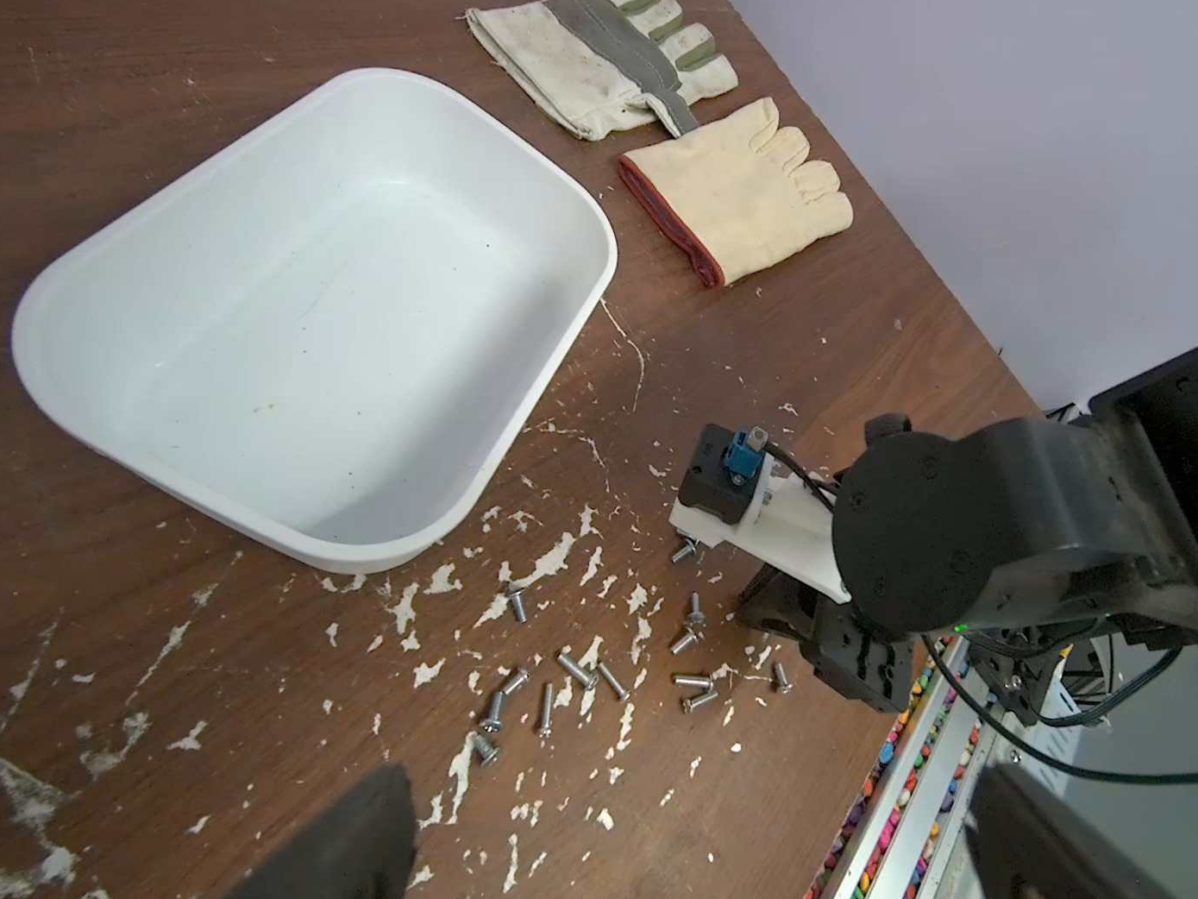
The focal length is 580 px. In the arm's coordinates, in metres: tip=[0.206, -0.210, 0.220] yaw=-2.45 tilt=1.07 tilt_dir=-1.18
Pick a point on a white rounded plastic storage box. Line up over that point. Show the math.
White rounded plastic storage box: at (302, 340)
Where the gripper would land: (464, 812)
Gap right in the image ≈ -0.117 m
Gap up in the image ≈ 0.194 m
Image right, in the arm's axes = (cos(yaw), sin(yaw)) = (cos(-2.45), sin(-2.45)) = (-0.770, -0.638)
Image up, in the arm's axes = (-sin(yaw), cos(yaw)) = (0.638, -0.770)
Move = gap right * image right + gap up * image up = -0.117 * (-0.770, -0.638) + 0.194 * (0.638, -0.770) = (0.214, -0.075) m
New position = tip + move = (0.206, -0.210) + (0.214, -0.075) = (0.420, -0.285) m
Length of the move = sqrt(0.214^2 + (-0.075)^2) = 0.227 m
Lined up before the move (within 0.02 m)? 0.227 >= 0.02, so no
